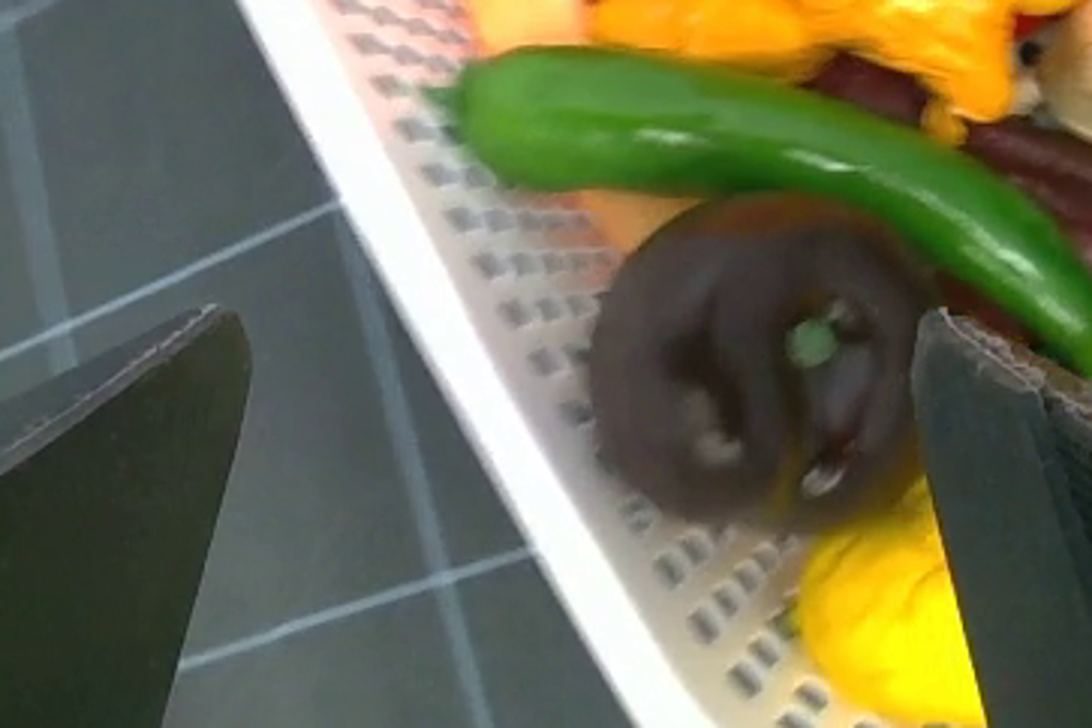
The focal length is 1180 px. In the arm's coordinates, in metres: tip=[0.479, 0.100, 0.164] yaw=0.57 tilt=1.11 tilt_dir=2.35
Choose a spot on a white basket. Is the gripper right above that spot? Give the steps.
White basket: pixel (416, 197)
Where the gripper would land: (692, 371)
Offset right in the image ≈ -0.058 m
Offset up in the image ≈ 0.035 m
Image right, in the arm's axes = (cos(yaw), sin(yaw)) = (cos(0.57), sin(0.57)) = (0.842, 0.540)
Image up, in the arm's axes = (-sin(yaw), cos(yaw)) = (-0.540, 0.842)
Move = offset right * image right + offset up * image up = -0.058 * (0.842, 0.540) + 0.035 * (-0.540, 0.842) = (-0.068, -0.002) m
Goal = tip + move = (0.479, 0.100) + (-0.068, -0.002) = (0.411, 0.098) m
Distance to move = sqrt((-0.068)^2 + (-0.002)^2) = 0.068 m
Lined up (within 0.02 m)? 0.068 >= 0.02, so no
